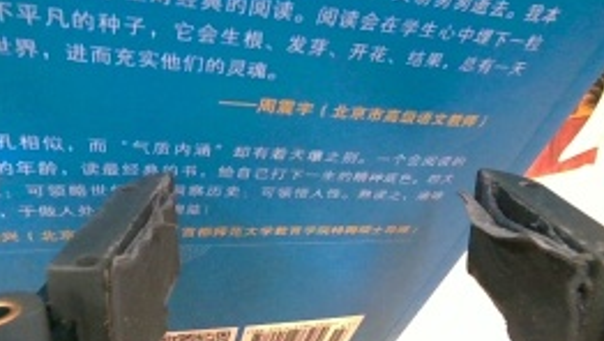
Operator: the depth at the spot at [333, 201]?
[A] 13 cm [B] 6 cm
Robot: [A]
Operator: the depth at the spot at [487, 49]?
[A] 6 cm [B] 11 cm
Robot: [B]
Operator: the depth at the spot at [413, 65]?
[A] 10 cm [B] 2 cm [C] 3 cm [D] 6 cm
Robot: [A]
